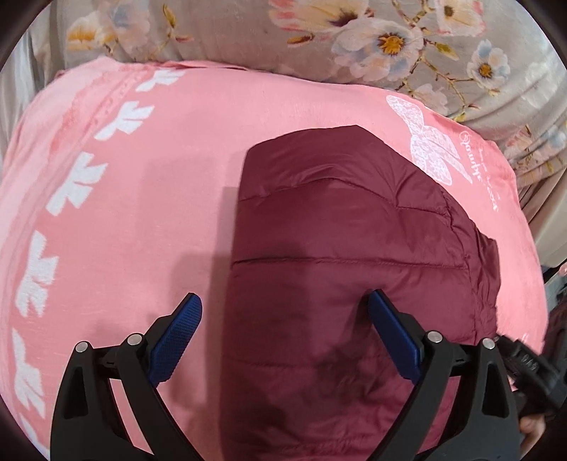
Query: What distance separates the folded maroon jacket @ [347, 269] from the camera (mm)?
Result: around 118 mm
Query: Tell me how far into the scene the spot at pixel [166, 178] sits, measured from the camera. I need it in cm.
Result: around 23.8 cm
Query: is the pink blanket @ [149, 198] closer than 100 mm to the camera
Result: no
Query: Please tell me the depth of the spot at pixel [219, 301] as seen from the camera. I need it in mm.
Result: around 178 mm
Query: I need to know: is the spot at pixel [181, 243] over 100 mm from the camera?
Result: yes
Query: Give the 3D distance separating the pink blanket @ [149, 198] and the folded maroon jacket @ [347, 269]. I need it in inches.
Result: around 8.9 in
